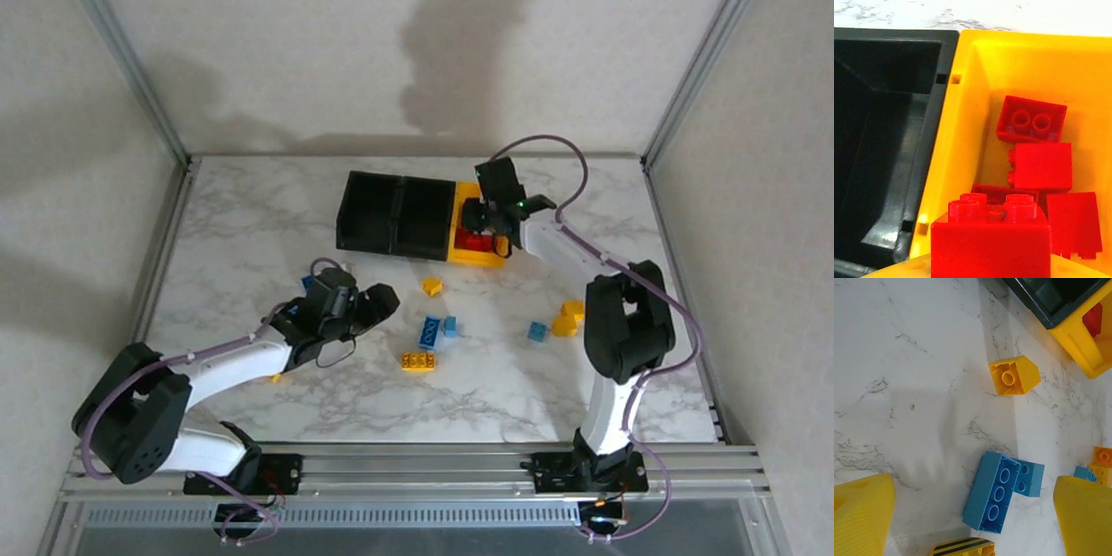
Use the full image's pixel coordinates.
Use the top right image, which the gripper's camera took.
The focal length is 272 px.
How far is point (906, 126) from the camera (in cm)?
24.8
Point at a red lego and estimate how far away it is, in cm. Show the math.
Position in the image: (991, 266)
Edge pixels: (931, 267), (1049, 267)
Size in the image = 1049 - 931 = 118 px
True size ~ 2.9 cm
Depth = focal length * true size / size in the image = 272 * 2.9 / 118 = 6.7 cm
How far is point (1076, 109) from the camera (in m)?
0.218
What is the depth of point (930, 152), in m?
0.156
